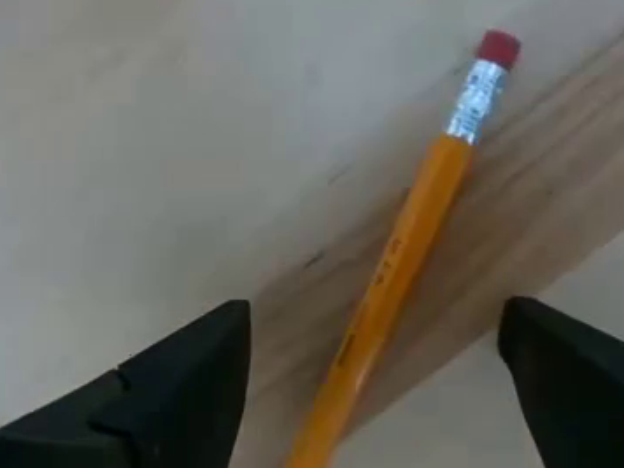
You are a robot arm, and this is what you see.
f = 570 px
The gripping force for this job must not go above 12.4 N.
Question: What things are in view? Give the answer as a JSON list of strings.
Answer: ["orange-yellow pencil with a red eraser", "wood-grain surface", "two black gripper fingers"]

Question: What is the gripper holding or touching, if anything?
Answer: Nothing that can be seen

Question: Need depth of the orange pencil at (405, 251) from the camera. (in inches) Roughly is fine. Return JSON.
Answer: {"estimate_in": 4}

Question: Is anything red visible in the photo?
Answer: Yes, there is.

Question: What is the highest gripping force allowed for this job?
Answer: The highest gripping force allowed is 12.4 N.

